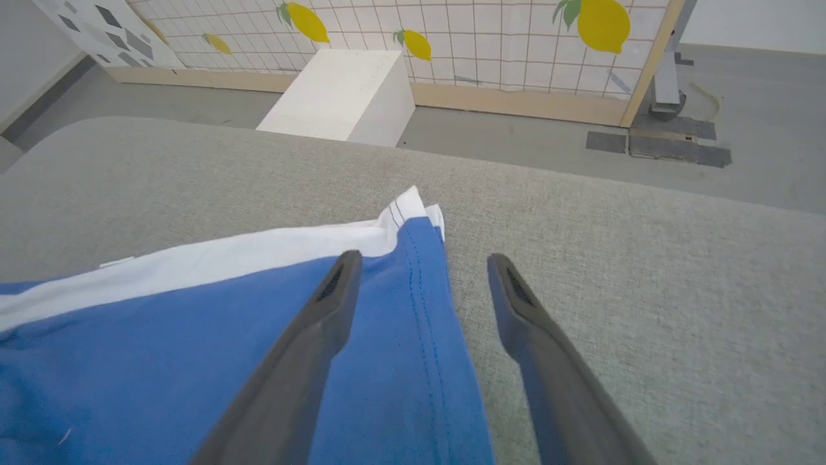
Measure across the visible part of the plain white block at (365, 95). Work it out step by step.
Real span ≈ 28.0 cm
Opposite edges: (290, 86), (413, 101)
Apparent span = sqrt((413 - 290)^2 + (101 - 86)^2) = 124 px
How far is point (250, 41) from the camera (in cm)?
81.3
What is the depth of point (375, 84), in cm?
64.1
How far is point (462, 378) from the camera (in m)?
0.133
